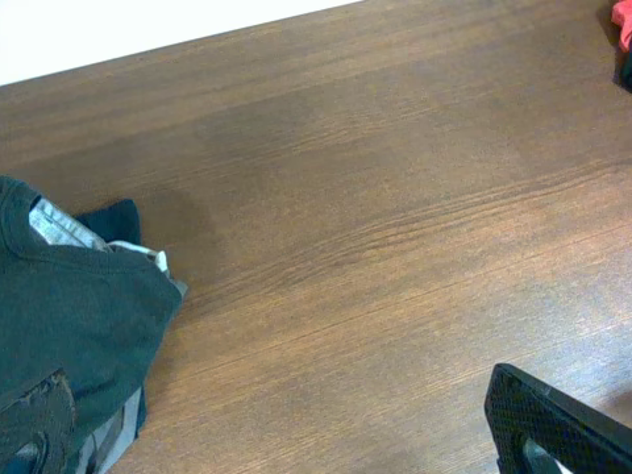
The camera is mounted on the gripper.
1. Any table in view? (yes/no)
Yes.
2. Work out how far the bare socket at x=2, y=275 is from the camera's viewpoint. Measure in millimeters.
I can't find the bare socket in this picture.
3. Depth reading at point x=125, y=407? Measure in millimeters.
369 millimeters.
